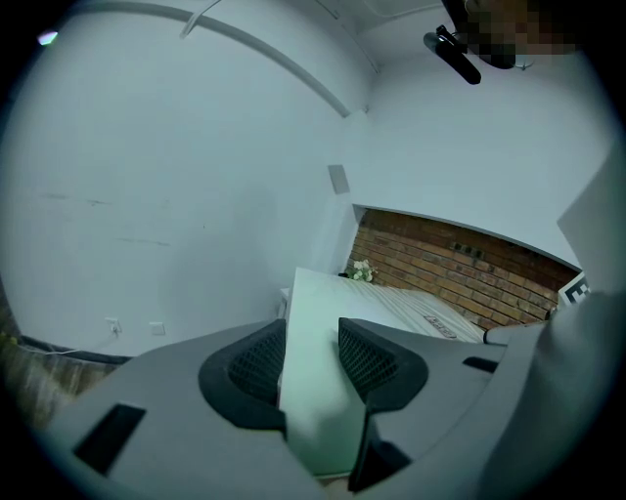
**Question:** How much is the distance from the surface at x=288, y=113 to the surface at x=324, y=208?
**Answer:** approximately 72.6 centimeters

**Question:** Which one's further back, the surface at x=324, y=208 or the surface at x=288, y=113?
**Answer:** the surface at x=324, y=208

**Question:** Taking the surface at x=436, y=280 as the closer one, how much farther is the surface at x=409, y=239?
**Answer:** approximately 16.5 centimeters

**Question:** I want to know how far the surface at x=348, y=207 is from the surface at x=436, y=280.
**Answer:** approximately 81.9 centimeters

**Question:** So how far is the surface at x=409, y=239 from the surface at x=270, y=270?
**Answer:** approximately 100.9 centimeters

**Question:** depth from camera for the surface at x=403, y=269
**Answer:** approximately 94.5 centimeters

